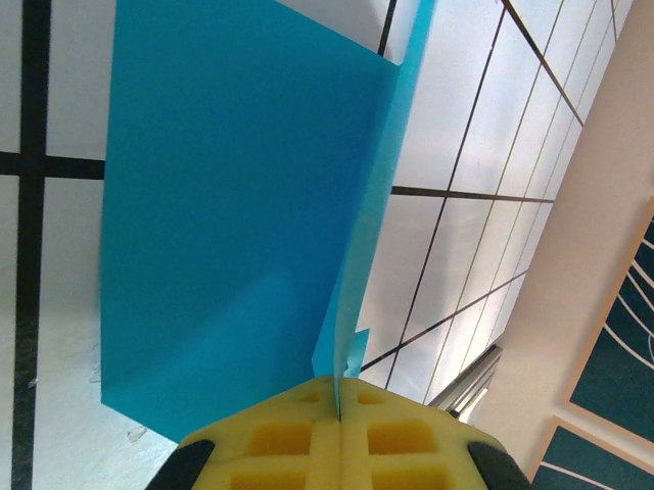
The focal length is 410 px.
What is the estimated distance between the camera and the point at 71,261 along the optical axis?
0.272 feet

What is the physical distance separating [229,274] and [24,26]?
0.07 meters

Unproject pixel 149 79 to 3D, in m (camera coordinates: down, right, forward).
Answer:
(-0.034, -0.036, 0.081)

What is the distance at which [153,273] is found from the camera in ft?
0.32

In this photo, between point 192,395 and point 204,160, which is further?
point 192,395

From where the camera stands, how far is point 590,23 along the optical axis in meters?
0.36

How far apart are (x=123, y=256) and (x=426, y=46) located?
13.8 cm

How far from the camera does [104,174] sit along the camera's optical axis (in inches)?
3.23

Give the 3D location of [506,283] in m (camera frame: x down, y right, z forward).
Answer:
(0.042, 0.214, 0.477)

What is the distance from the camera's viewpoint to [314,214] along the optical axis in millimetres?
129

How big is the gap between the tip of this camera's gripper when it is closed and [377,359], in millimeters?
150

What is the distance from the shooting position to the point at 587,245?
572mm

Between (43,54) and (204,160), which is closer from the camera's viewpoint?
(43,54)

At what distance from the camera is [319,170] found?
12.4cm

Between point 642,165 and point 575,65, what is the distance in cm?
25.3

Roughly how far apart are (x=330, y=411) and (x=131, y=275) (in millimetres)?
56

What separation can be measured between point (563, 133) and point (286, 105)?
42.8 centimetres

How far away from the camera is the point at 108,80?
0.08 meters

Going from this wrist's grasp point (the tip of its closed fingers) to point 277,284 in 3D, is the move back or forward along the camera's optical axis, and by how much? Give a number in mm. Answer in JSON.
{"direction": "forward", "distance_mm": 33}

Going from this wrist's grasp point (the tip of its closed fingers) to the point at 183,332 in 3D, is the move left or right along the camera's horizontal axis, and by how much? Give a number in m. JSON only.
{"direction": "left", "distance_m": 0.040}

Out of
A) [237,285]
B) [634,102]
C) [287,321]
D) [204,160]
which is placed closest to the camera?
[204,160]

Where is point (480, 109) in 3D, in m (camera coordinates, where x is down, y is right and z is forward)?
(-0.078, 0.088, 0.226)

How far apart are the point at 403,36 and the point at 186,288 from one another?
116mm

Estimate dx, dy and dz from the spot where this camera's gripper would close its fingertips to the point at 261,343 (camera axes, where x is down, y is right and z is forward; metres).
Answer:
(-0.004, -0.022, 0.034)

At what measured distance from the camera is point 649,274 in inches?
21.12

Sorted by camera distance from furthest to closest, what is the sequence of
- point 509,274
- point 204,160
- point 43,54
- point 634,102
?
point 634,102 → point 509,274 → point 204,160 → point 43,54

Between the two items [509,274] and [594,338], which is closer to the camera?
[509,274]
